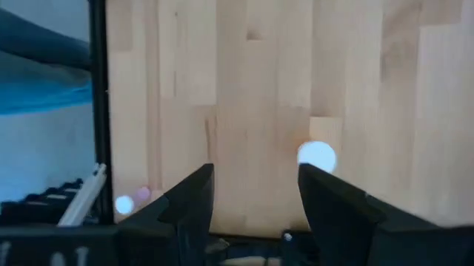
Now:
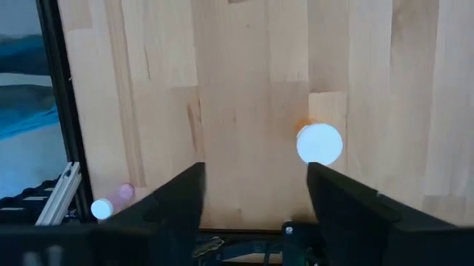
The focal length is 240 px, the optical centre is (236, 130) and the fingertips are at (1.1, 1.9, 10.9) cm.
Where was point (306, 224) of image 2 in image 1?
[303, 232]
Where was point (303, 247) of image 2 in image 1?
[299, 253]
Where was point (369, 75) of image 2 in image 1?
[361, 105]
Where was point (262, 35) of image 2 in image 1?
[273, 67]
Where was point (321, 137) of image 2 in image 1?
[318, 152]
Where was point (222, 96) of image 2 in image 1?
[236, 114]
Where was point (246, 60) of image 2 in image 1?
[258, 86]
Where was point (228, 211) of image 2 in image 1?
[234, 217]
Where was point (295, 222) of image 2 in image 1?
[294, 230]
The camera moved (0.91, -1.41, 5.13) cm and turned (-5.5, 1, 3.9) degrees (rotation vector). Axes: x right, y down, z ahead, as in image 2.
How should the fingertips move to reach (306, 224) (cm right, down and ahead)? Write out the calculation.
In image 1: (303, 232)
Lens distortion: small
Without the rotation = (303, 232) rotated by (5.5, -1, -3.9) degrees = (302, 201)
Shift in y = 201 - 224 = -23 px
Pixels from centre = 201 - 130 = 71 px
Depth = (focal length · move down - pixels from centre · move ahead) / shift = (240 · (-1.41) - 71 · 5.13) / (-23) = (-338.4 - 364.23) / (-23) = -702.63 / (-23) = 30.5 cm
Right of the camera ≈ 9.0 cm
Down from the camera ≈ 12.1 cm
Offset = (right, down, depth) - fingertips = (9.0, 12.1, 30.5) - (1.1, 1.9, 10.9) = (7.9, 10.2, 19.6) cm
Is that point where the fingertips would close? no
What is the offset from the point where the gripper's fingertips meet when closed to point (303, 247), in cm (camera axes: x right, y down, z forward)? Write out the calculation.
In image 1: (299, 253)
Lens distortion: small
Without the rotation = (299, 253) rotated by (5.5, -1, -3.9) degrees = (299, 221)
Shift in y = 221 - 247 = -26 px
Pixels from centre = 221 - 130 = 91 px
Depth = (focal length · move down - pixels from centre · move ahead) / shift = (240 · (-1.41) - 91 · 5.13) / (-26) = (-338.4 - 466.83) / (-26) = -805.23 / (-26) = 31.0 cm
Right of the camera ≈ 8.8 cm
Down from the camera ≈ 15.4 cm
Offset = (right, down, depth) - fingertips = (8.8, 15.4, 31.0) - (1.1, 1.9, 10.9) = (7.7, 13.5, 20.1) cm
Is that point where the fingertips would close? no
